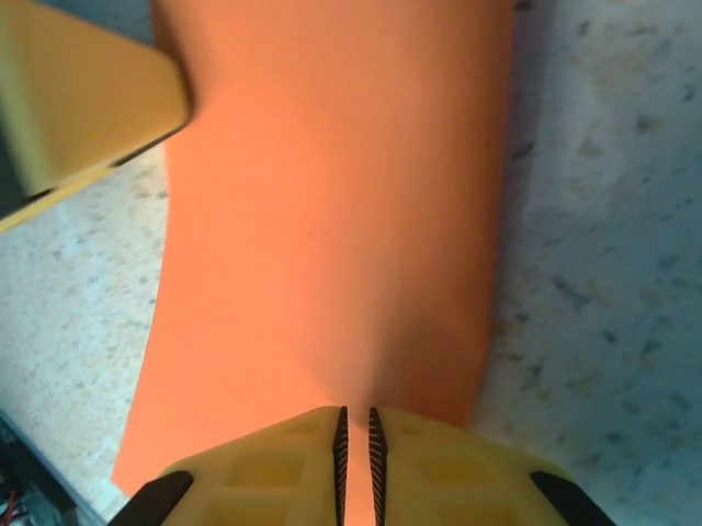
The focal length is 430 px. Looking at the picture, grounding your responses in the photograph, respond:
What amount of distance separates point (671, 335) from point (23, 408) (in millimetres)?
371

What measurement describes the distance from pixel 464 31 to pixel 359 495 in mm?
101

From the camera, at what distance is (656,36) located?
5.4cm

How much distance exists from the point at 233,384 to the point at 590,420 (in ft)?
0.298

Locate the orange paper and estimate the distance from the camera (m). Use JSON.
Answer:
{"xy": [330, 219], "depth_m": 0.087}

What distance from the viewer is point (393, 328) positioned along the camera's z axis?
3.38 inches

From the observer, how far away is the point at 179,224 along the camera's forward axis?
0.121 metres

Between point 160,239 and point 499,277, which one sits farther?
point 160,239

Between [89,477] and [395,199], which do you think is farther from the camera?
[89,477]

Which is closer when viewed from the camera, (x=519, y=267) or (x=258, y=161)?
(x=519, y=267)

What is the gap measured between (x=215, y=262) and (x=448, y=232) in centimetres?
6.6

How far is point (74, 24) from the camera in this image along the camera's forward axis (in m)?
0.079

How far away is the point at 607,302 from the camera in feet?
0.219

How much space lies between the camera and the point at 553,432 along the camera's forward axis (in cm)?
7.9

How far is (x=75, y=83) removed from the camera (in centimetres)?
8.0

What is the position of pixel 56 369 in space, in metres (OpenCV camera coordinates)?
(-0.159, 0.055, 0.228)

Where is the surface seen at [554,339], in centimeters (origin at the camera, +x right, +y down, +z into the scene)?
(3.5, 1.2, 7.3)

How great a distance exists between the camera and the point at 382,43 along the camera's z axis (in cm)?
7.0
